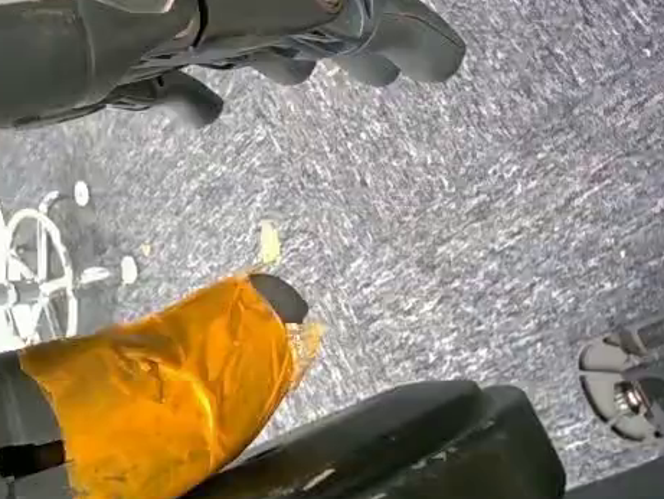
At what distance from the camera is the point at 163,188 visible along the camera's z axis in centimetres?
96.1

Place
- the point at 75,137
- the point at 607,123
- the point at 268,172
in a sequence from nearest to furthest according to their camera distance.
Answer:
the point at 607,123 < the point at 268,172 < the point at 75,137

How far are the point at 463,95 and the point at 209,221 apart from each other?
0.413m

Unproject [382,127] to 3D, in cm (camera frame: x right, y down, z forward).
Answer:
(5.7, -14.0, 72.4)

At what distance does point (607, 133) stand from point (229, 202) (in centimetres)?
49.1

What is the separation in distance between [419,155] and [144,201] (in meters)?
0.496

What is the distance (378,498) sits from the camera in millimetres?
86

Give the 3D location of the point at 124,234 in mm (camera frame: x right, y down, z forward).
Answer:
(-349, -26, 1028)

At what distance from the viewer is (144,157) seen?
98.7cm

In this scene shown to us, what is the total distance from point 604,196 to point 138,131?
2.306 ft

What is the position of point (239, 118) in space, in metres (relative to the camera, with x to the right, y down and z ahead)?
(-0.128, -0.180, 0.857)

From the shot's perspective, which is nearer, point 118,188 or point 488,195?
point 488,195

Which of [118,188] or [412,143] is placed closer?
[412,143]

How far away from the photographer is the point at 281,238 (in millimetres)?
825

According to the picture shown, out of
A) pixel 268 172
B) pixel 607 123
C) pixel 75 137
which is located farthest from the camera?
pixel 75 137

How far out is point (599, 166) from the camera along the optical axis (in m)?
0.593

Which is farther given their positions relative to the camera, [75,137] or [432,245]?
[75,137]

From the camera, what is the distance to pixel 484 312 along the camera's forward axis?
668 millimetres

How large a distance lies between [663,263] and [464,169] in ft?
0.678

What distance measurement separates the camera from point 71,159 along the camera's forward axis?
1113 mm

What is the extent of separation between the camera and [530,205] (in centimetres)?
63.2

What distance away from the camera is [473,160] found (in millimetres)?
664

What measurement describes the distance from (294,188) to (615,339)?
1.346ft
